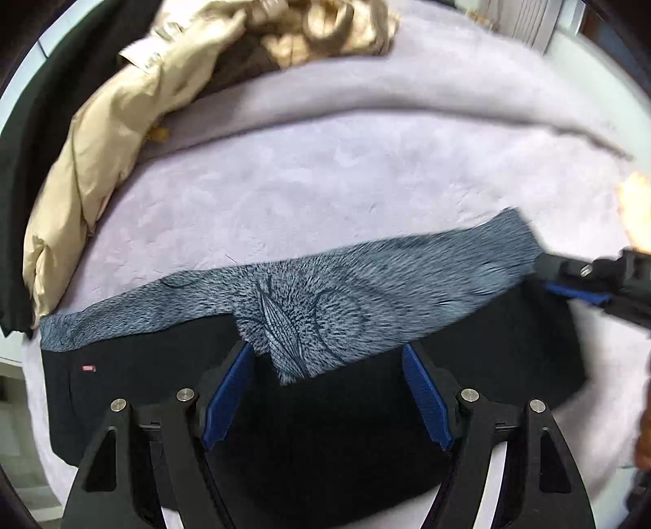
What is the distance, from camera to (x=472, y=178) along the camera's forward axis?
8.16 inches

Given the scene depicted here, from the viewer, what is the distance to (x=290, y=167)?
216mm

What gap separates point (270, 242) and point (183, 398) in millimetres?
134

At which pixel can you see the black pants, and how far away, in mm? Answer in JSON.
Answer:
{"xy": [334, 440], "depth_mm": 129}

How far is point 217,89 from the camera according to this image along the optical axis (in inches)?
9.87

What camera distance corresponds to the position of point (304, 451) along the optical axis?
12.8cm

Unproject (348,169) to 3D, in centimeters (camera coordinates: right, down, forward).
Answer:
(2.1, -9.6, 21.4)

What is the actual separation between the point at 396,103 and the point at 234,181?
0.683ft

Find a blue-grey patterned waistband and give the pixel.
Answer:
(366, 293)

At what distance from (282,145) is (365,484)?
0.29 meters

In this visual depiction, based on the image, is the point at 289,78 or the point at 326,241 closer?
the point at 326,241

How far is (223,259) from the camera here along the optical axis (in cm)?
18.2

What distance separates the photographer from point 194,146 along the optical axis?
23.7 centimetres

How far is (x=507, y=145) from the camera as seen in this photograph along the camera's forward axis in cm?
23.3

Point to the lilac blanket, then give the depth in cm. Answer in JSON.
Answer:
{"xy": [326, 183], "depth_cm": 20.8}

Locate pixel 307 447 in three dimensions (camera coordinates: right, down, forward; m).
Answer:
(-0.011, 0.107, 0.129)

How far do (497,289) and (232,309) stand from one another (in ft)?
0.65

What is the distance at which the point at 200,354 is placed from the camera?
157 millimetres

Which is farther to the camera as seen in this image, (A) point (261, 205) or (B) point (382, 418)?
(A) point (261, 205)

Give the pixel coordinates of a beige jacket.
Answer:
(102, 155)
